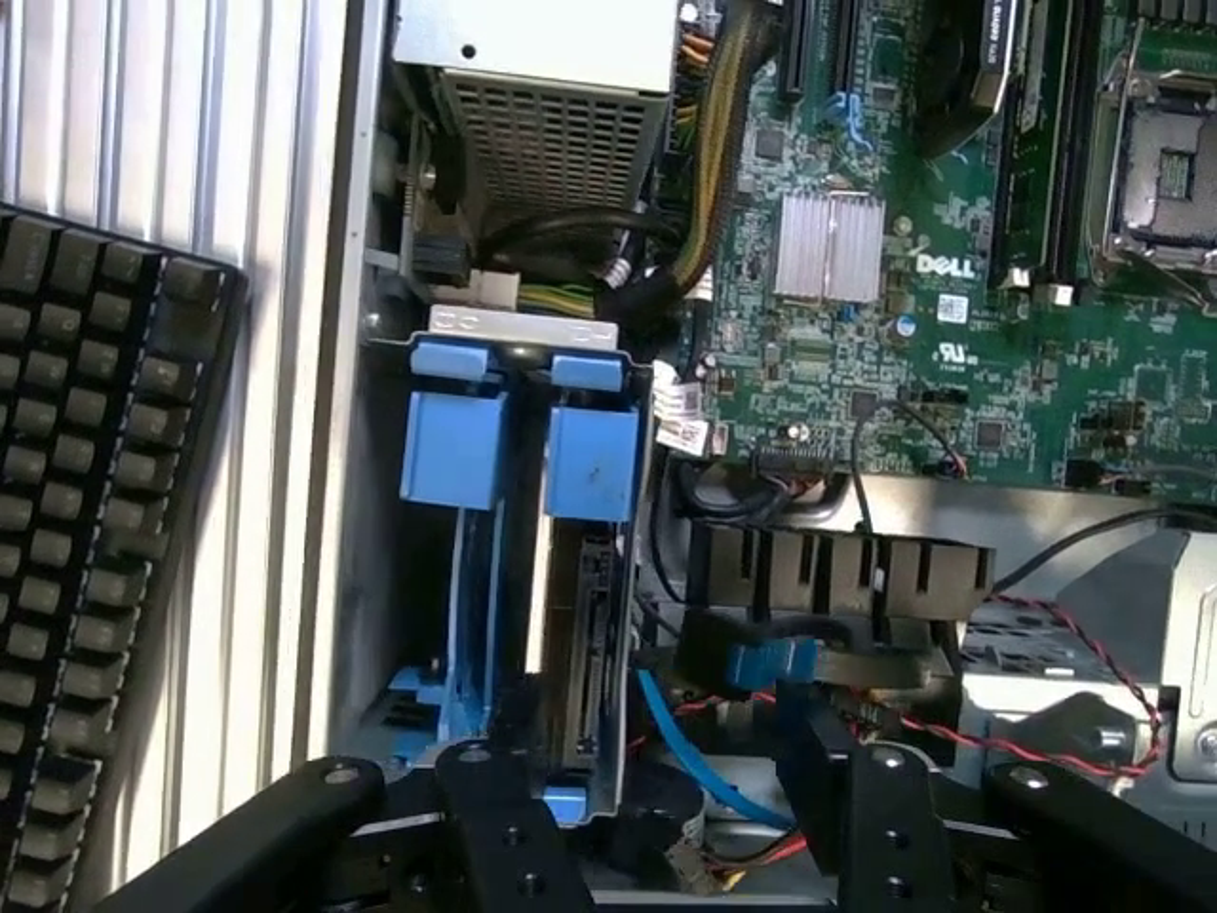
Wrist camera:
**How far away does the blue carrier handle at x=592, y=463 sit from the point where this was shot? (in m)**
0.180 m

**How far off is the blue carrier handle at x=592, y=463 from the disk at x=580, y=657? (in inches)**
1.9 in

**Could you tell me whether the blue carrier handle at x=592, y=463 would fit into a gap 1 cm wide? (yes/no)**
no

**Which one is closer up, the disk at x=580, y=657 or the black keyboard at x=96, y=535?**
the disk

